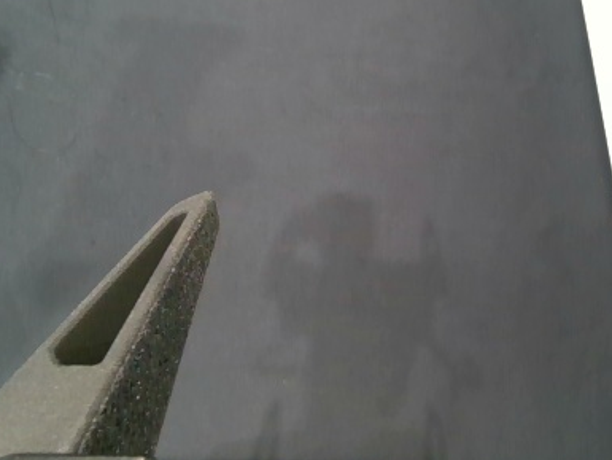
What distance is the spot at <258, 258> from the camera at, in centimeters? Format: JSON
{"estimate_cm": 38.8}

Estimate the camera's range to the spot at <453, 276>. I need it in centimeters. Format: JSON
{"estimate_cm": 38.2}

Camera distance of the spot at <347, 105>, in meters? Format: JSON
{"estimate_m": 0.441}

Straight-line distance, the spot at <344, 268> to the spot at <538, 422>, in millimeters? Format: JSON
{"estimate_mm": 175}

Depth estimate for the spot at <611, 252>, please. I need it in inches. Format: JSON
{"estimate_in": 15.3}

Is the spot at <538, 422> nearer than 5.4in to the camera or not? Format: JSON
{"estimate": false}

